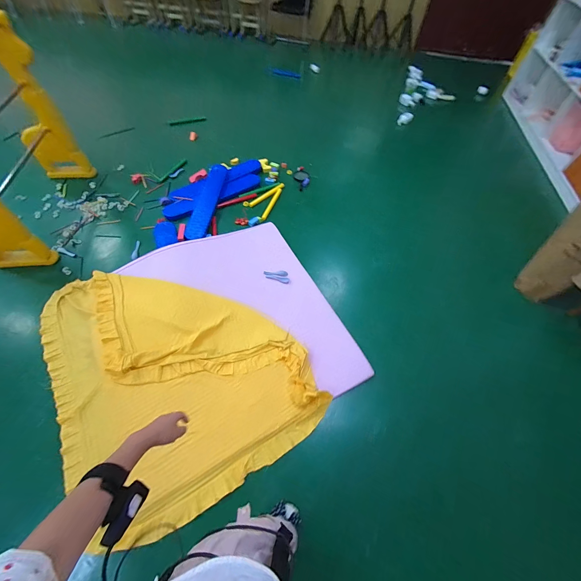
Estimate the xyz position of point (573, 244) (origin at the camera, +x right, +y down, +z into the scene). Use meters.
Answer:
(1.573, -0.255, 1.492)

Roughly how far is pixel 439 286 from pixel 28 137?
3.12 m

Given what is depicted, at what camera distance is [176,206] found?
85.85 inches

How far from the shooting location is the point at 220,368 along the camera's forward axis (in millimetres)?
1368

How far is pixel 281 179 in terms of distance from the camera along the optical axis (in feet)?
7.87

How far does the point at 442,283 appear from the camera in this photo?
2.12 m

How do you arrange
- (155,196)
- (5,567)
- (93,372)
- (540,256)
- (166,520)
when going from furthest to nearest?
(155,196) → (540,256) → (93,372) → (166,520) → (5,567)

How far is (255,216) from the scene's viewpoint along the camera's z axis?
2168mm

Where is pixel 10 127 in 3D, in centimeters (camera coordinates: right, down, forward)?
(-186.4, -108.6, 178.8)

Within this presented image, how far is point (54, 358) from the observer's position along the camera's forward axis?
4.542 feet

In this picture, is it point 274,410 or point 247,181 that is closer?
point 274,410

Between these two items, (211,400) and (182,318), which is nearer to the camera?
(211,400)

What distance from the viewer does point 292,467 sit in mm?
1166

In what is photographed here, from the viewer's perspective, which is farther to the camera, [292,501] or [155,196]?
[155,196]

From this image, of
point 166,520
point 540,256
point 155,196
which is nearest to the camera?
point 166,520

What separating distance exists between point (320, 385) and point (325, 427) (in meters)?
0.19

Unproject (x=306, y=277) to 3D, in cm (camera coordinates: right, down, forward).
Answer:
(10.2, -8.2, 174.2)

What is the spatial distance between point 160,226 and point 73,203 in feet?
3.04

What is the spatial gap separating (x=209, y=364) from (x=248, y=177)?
1714mm

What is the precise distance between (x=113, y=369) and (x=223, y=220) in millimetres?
1286

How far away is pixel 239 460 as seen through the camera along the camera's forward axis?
3.841 ft

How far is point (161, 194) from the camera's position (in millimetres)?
2323

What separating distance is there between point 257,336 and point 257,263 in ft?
1.75
